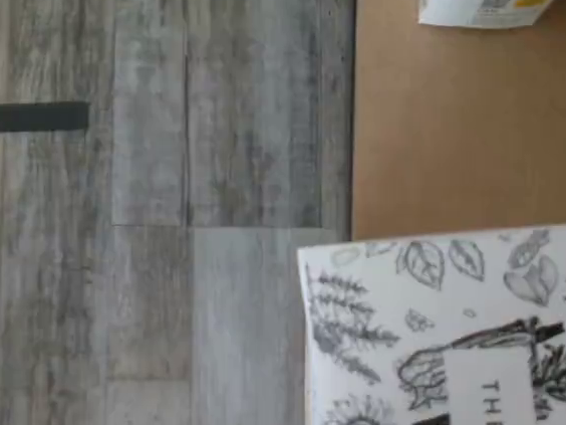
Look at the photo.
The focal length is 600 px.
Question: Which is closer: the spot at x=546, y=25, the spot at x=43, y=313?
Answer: spot at x=546, y=25

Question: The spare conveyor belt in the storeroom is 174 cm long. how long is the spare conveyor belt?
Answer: 174 cm

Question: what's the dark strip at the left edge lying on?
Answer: It's on the grey wood-look floor.

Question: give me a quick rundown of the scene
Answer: The view looks down at a grey wood-plank-style floor with a dark strip at the left edge. A plain brown surface takes up the upper right, with part of a white package at its top edge. A white item printed with black leaf and plant drawings fills the lower right corner.

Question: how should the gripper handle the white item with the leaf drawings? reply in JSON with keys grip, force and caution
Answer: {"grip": "pinch opposite sides once the whole item is in view", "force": "light to start", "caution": "only part of it is visible, so avoid crushing or creasing the printed surface"}

